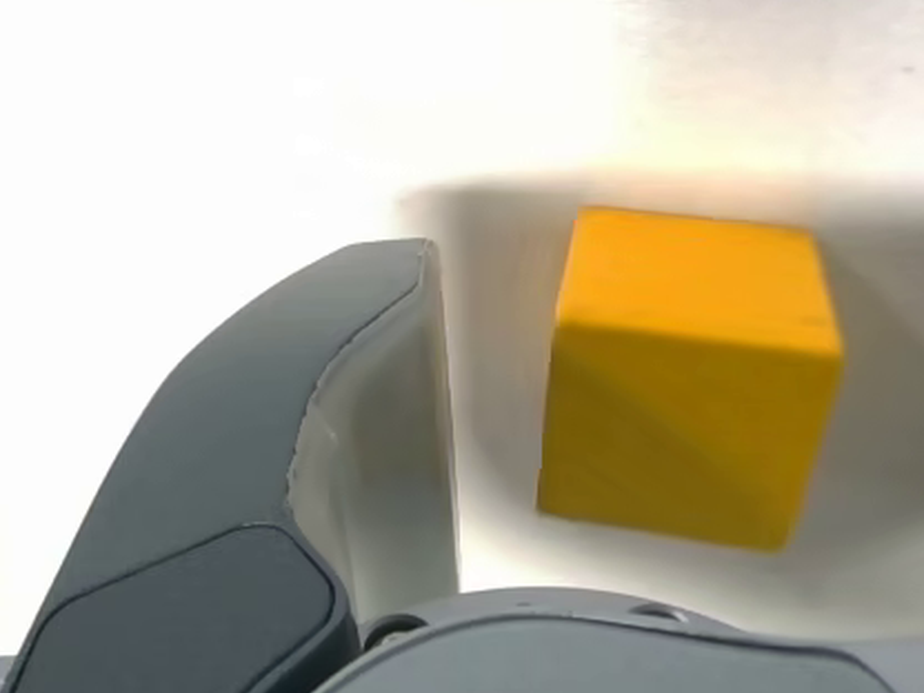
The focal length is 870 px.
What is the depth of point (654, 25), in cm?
14.0
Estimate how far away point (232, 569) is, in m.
0.073
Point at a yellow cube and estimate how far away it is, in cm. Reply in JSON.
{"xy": [691, 374], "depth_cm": 12.3}
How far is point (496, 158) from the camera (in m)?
0.159
